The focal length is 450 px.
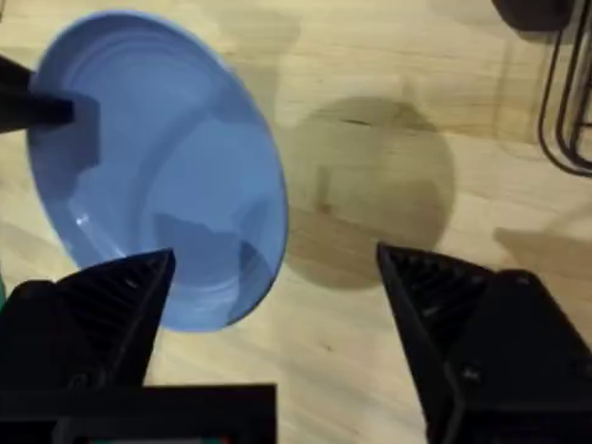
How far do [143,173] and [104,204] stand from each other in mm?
38

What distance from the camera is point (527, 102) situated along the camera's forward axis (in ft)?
1.167

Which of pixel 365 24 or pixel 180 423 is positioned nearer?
pixel 180 423

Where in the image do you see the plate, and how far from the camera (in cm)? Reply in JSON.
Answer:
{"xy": [153, 173], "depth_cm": 25.4}

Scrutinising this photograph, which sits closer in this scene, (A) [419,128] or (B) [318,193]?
(A) [419,128]

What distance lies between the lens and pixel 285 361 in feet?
1.485

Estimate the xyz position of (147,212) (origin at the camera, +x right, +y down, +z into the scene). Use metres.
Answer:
(-0.089, -0.006, 0.264)

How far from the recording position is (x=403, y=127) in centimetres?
40.0

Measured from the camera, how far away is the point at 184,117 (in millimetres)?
231

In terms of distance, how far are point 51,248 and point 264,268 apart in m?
0.548

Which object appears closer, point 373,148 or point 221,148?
point 221,148

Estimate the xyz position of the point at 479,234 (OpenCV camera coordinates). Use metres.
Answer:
(0.146, 0.010, 0.371)

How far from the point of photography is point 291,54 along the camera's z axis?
454 mm

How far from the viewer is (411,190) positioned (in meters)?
0.396

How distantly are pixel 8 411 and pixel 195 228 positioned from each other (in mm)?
148

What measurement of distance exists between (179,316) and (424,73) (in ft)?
0.965

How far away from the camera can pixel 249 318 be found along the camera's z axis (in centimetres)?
47.3

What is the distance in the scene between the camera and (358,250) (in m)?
0.418
